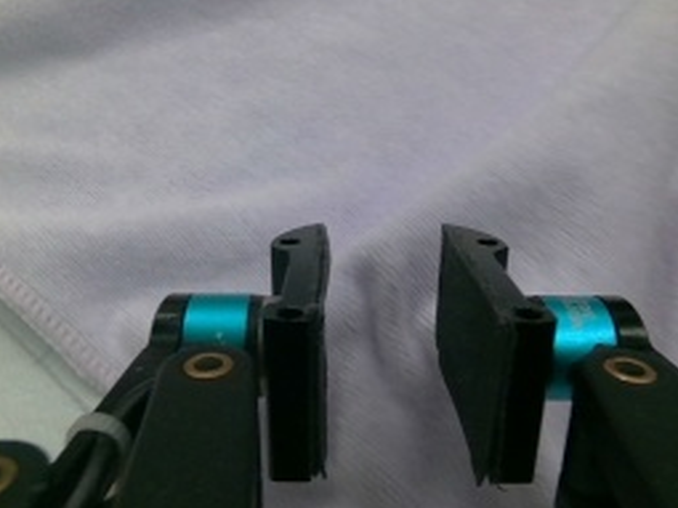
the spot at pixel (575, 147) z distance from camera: 15.5 centimetres
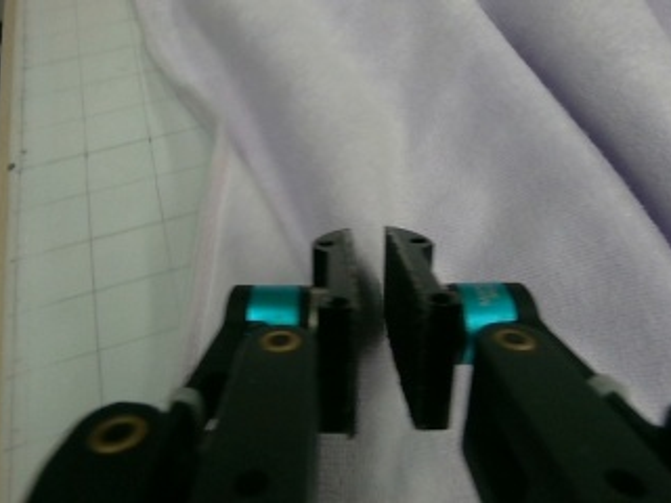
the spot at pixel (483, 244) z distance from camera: 14.3 centimetres
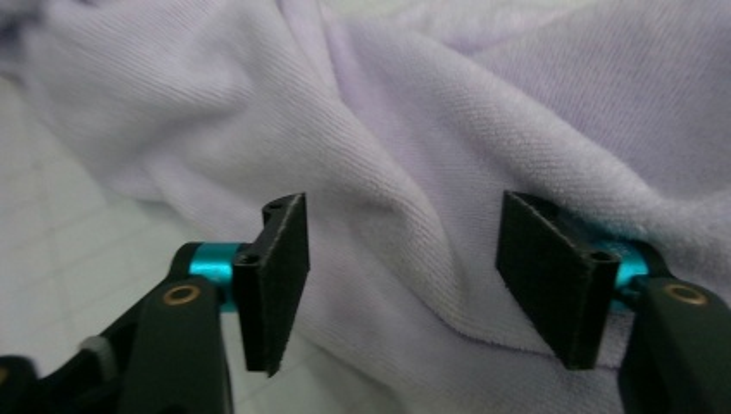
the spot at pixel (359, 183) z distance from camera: 9.6 centimetres
